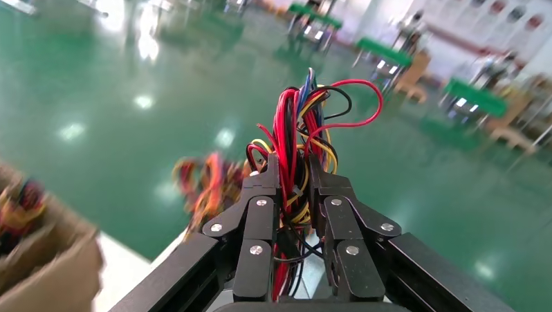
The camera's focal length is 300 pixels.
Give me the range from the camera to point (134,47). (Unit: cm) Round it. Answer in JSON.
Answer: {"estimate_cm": 336}
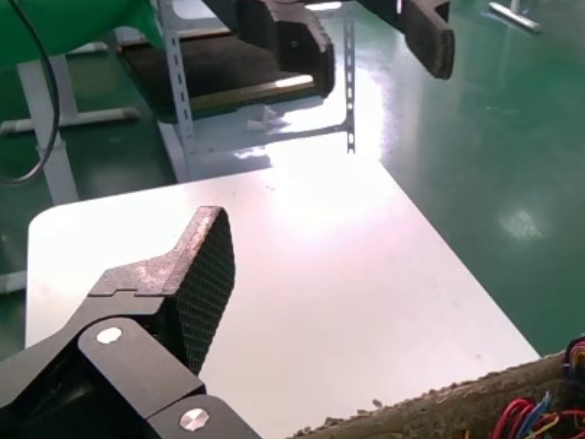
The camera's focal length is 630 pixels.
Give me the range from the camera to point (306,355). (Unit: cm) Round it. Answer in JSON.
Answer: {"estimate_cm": 80}
